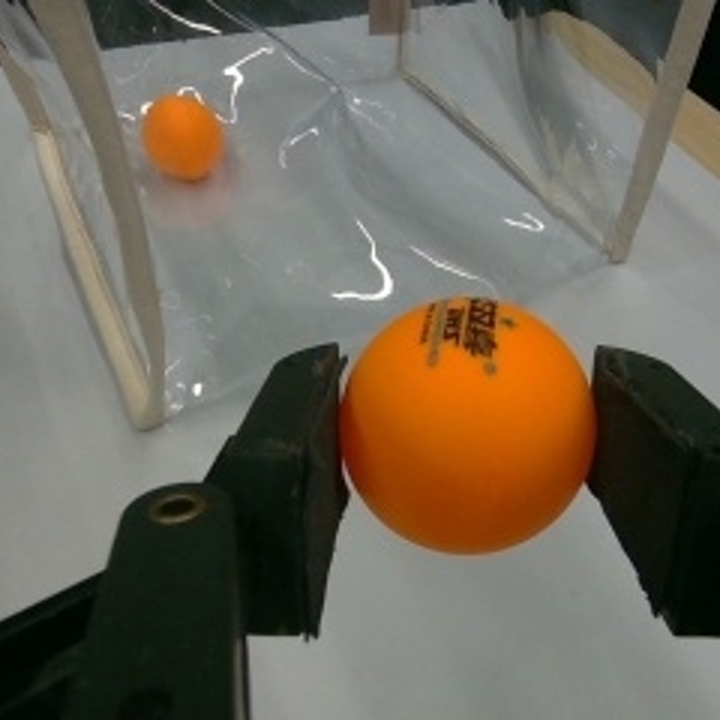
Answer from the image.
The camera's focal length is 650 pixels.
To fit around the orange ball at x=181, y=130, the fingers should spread 3.8 cm.
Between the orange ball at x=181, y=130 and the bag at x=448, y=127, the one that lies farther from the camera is the bag.
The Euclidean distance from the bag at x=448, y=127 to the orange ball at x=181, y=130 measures 15.6 cm.
